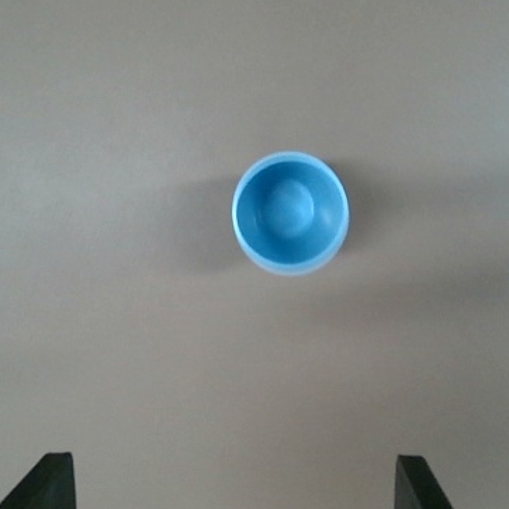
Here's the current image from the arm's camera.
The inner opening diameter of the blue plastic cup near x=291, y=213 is 7.3 cm.
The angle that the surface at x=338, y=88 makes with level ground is 0 degrees.
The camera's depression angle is 83 degrees.
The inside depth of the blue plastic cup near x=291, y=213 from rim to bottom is 9.5 cm.
